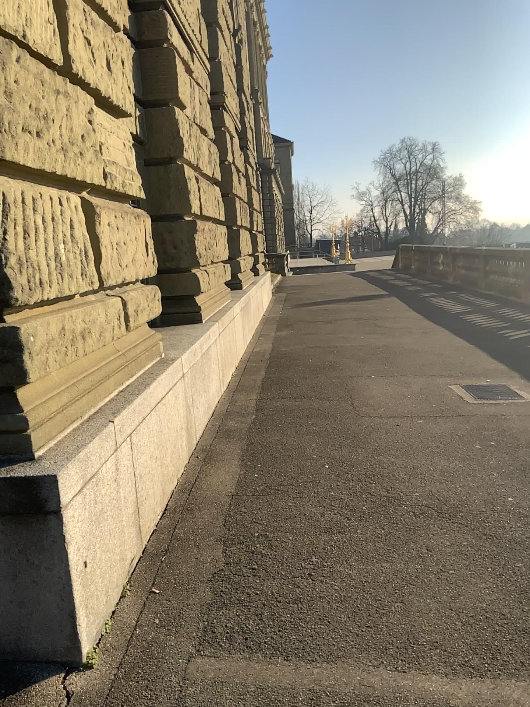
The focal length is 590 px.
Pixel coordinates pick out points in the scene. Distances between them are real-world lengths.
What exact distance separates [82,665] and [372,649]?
1038 millimetres

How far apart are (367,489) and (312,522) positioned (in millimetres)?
526

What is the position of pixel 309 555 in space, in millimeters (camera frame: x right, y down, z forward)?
(215, 992, 2789)

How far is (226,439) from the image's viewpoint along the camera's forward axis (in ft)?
14.9

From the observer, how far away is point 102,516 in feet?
7.64

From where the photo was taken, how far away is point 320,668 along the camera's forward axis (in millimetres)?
2049

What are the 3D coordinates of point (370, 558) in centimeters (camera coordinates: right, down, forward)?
(49, 99, 274)

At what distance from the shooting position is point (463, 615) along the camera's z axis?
7.56ft

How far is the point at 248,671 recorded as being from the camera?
6.68ft

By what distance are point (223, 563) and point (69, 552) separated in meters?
0.90

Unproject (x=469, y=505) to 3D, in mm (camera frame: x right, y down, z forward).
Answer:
(1122, 872, 3213)

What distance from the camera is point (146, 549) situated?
2.92 m

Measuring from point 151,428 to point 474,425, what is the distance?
2640 mm

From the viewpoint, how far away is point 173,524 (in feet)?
10.3

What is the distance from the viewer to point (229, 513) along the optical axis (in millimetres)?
3258

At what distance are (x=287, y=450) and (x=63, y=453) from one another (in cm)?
221

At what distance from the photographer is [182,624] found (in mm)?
2312
